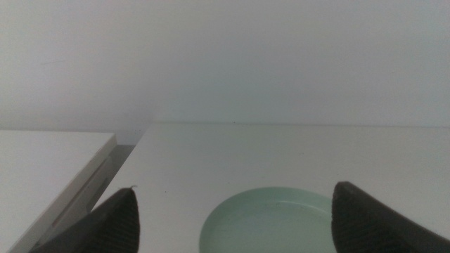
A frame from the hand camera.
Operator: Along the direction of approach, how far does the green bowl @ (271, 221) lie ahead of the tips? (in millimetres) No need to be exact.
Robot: 216 millimeters
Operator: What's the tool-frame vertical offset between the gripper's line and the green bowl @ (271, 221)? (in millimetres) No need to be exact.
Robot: down 171 millimeters
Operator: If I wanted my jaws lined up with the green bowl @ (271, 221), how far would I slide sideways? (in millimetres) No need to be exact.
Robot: right 52 millimeters
